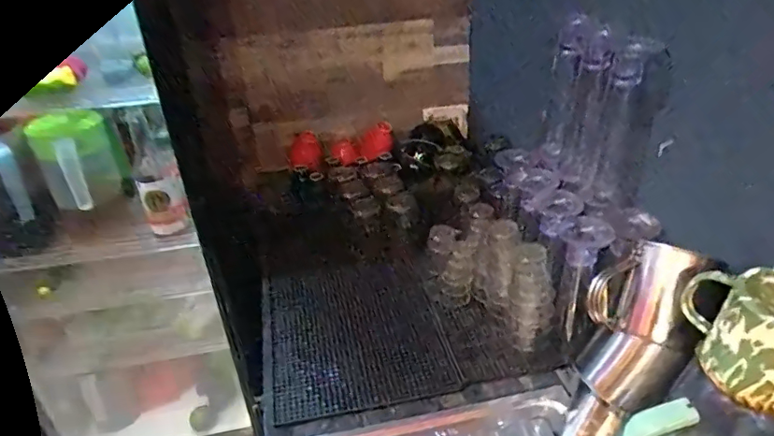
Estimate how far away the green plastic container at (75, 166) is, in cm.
94.8
